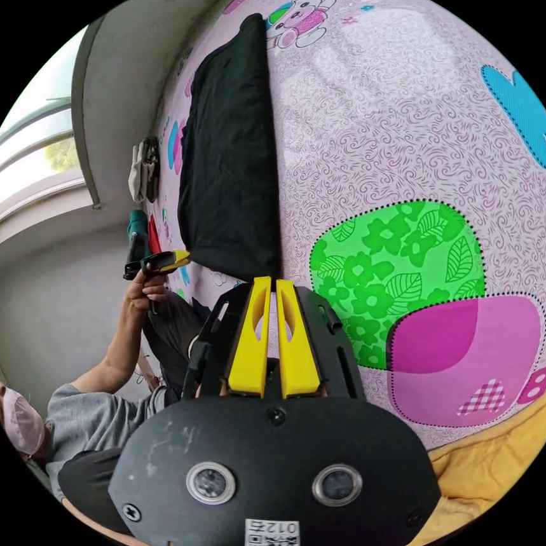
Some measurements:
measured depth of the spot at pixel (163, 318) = 515 millimeters
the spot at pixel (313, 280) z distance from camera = 179 millimeters
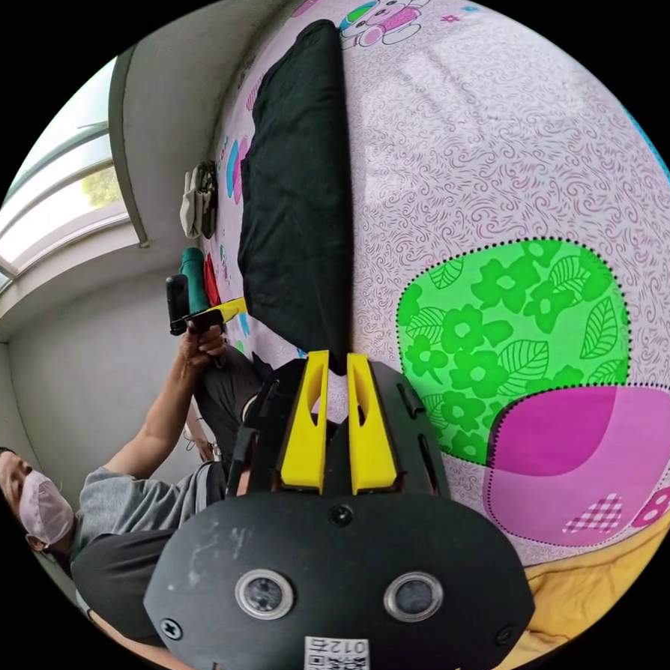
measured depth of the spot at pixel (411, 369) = 152 millimeters
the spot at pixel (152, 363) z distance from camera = 1676 millimeters
